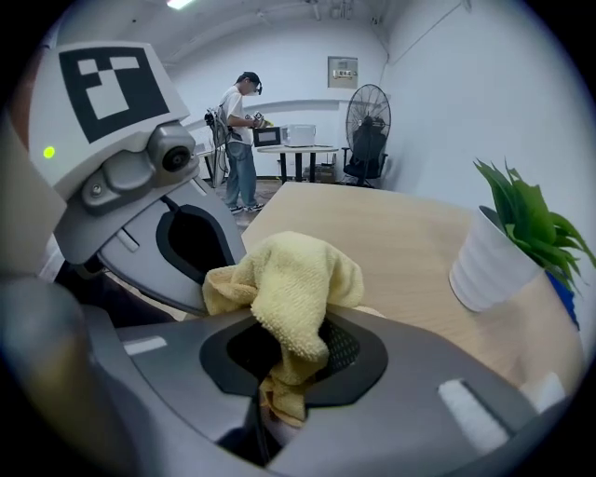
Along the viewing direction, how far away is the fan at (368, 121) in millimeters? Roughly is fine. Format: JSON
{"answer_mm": 1206}

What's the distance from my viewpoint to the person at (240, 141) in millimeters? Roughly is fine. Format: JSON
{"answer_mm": 1303}

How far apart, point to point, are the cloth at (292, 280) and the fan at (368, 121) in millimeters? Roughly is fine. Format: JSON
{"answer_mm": 1869}

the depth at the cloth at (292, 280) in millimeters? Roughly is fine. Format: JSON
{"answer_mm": 75}

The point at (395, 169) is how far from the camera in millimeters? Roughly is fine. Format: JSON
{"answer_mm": 1546}

